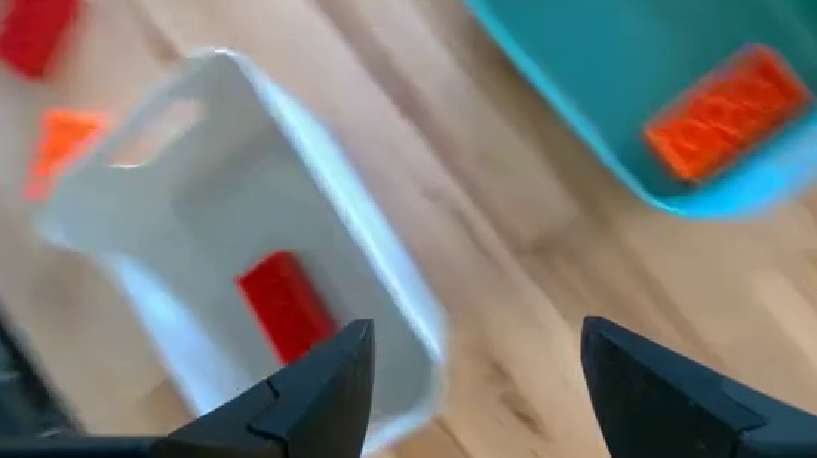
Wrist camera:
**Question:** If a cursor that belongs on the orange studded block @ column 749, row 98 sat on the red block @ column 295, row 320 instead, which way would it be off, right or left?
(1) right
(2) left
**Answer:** 2

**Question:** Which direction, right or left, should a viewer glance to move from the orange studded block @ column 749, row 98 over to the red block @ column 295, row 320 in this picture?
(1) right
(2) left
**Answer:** 2

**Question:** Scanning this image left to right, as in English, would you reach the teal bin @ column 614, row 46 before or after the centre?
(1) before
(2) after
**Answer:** 2

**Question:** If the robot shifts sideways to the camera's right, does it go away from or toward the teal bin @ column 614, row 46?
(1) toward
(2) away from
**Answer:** 1

